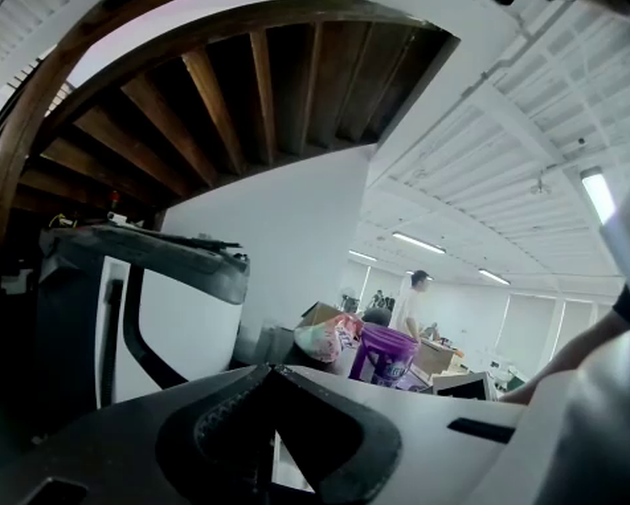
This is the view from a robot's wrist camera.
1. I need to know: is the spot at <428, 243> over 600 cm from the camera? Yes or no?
No.
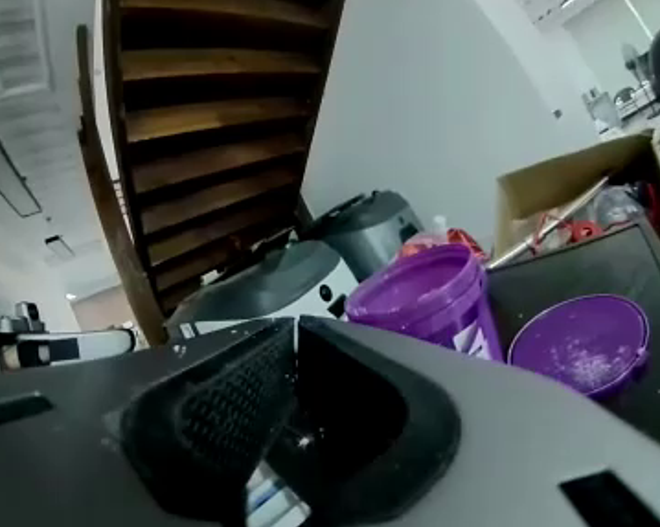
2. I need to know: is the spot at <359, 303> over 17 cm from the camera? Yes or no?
Yes.
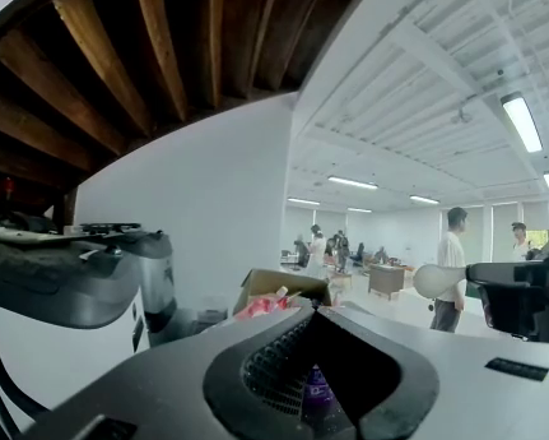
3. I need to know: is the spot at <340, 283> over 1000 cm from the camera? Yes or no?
No.
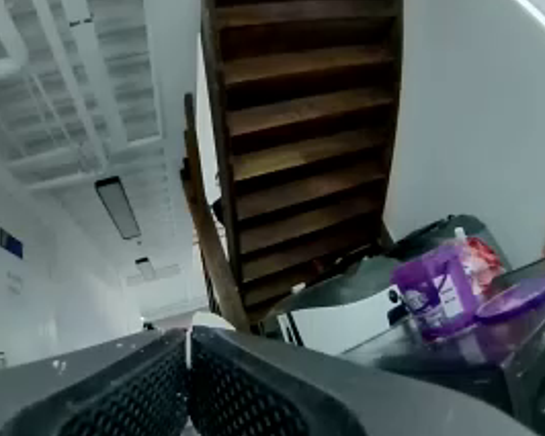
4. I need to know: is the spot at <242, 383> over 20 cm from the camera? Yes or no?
No.
